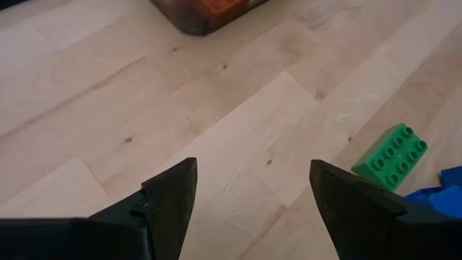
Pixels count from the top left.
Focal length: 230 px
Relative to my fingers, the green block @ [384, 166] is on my right.
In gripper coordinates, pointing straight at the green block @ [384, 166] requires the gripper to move down.
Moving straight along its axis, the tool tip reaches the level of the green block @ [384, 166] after 8.2 cm.
